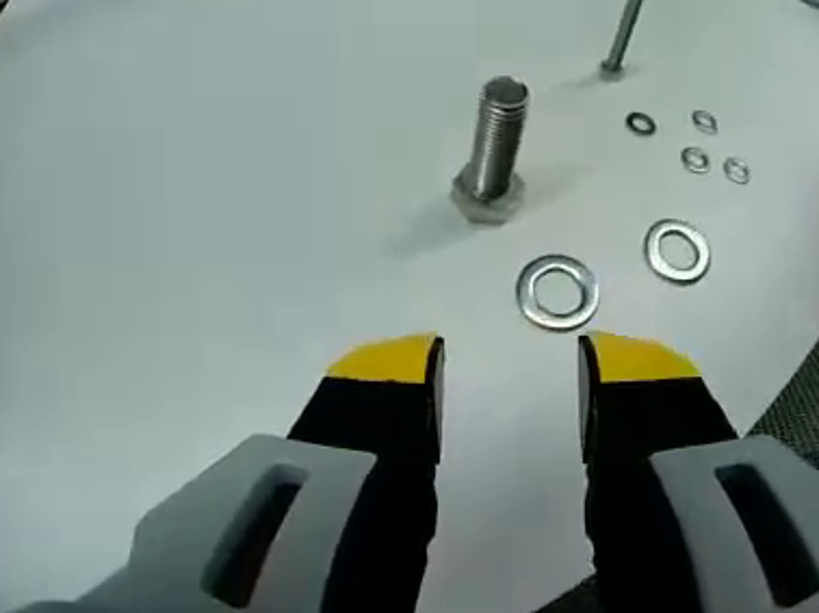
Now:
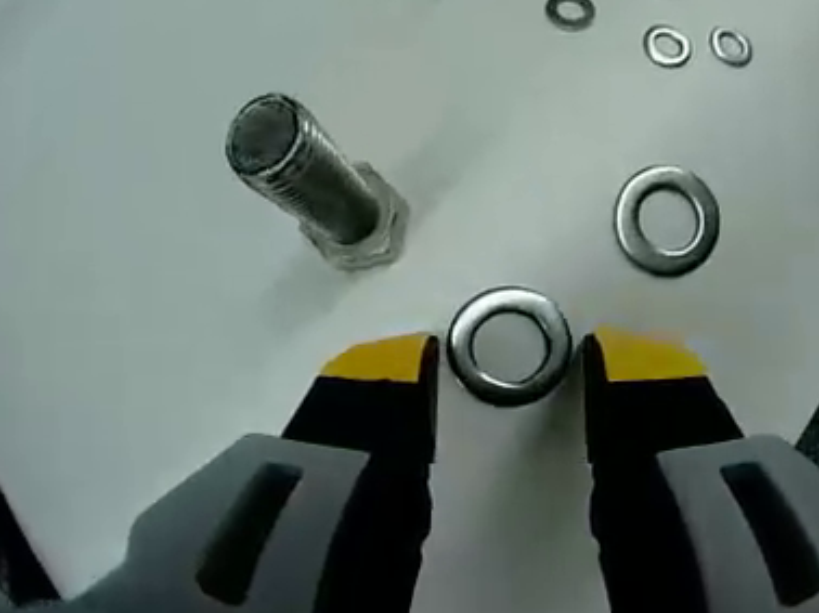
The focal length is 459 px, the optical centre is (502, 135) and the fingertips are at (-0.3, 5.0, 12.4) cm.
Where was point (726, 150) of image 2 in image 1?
[722, 226]
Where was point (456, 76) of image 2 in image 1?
[563, 139]
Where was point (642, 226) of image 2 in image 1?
[661, 250]
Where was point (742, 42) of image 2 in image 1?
[744, 171]
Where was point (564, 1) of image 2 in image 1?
[638, 118]
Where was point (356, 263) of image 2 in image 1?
[484, 215]
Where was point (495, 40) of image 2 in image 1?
[591, 127]
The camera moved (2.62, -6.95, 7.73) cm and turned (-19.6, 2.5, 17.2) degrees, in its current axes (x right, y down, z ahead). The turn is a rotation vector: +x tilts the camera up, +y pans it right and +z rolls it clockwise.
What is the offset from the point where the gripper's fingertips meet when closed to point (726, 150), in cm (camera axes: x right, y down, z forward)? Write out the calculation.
In image 1: (722, 226)
Lens distortion: noticeable, but triangulation still works here
Corrected for the turn = (722, 226) rotated by (19.6, -2.5, -17.2) degrees = (694, 3)
Parallax in y = 3 − 150 = -147 px
Pixels from centre = 3 − 135 = -132 px
Depth = (focal length × move down − pixels from centre × move ahead) / parallax = (459 × (-6.95) − (-132) × 7.73) / (-147) = (-3190.05 − (-1020.36)) / (-147) = -2169.69 / (-147) = 14.8 cm
Right of the camera ≈ 7.9 cm
Down from the camera ≈ 0.5 cm
From the fingertips = (right, down, depth) − fingertips = (7.9, 0.5, 14.8) − (-0.3, 5.0, 12.4) = (8.2, -4.5, 2.4) cm
Would the fingertips close on that exact spot? no
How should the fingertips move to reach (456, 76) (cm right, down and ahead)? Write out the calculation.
In image 1: (563, 139)
Lens distortion: small
Corrected for the turn = (563, 139) rotated by (19.6, -2.5, -17.2) degrees = (520, -38)
Parallax in y = -38 − 76 = -114 px
Pixels from centre = -38 − 135 = -173 px
Depth = (focal length × move down − pixels from centre × move ahead) / parallax = (459 × (-6.95) − (-173) × 7.73) / (-114) = (-3190.05 − (-1337.29)) / (-114) = -1852.76 / (-114) = 16.3 cm
Right of the camera = (x − centre x) × depth / focal length = (456 − 502) × 16.3 / 459 = -1.6 cm
Down from the camera = (y − centre y) × depth / focal length = (76 − 135) × 16.3 / 459 = -2.1 cm
From the fingertips = (right, down, depth) − fingertips = (-1.6, -2.1, 16.3) − (-0.3, 5.0, 12.4) = (-1.3, -7.1, 3.9) cm
Would the fingertips close on that exact spot? no
